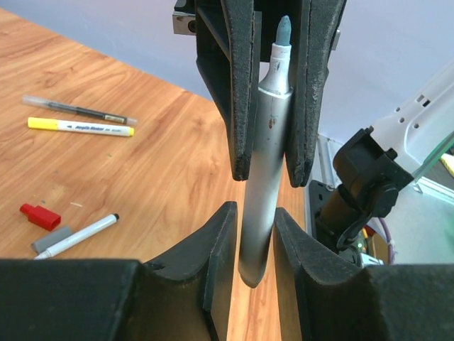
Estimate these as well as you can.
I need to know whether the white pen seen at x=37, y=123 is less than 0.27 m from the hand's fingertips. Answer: no
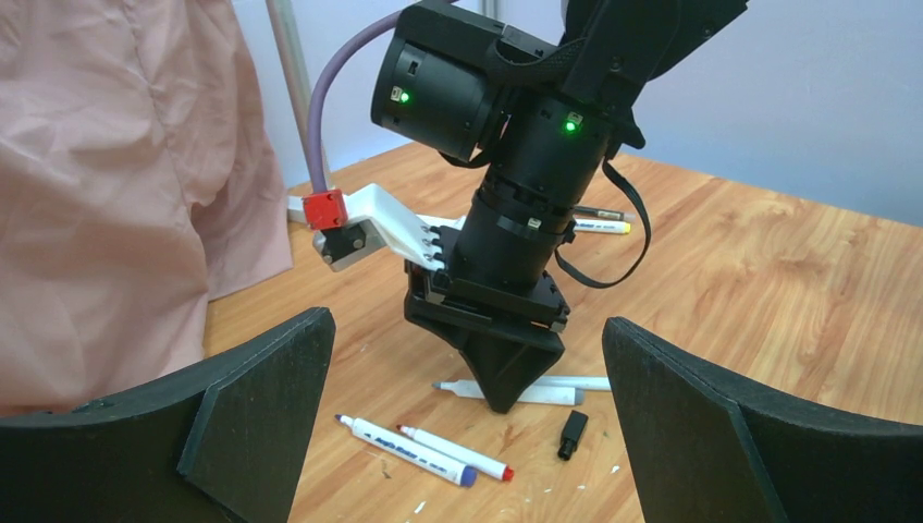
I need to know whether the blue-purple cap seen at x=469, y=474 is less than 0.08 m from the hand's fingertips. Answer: no
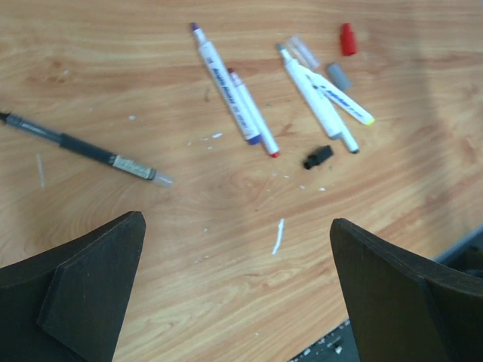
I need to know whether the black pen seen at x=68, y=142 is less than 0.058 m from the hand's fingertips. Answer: no
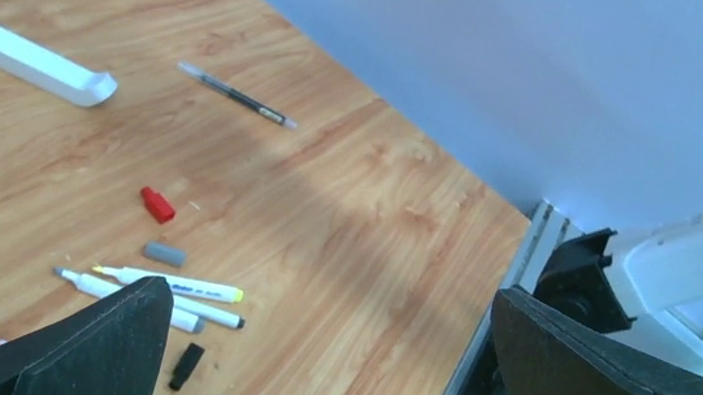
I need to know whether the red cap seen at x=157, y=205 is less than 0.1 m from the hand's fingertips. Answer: no
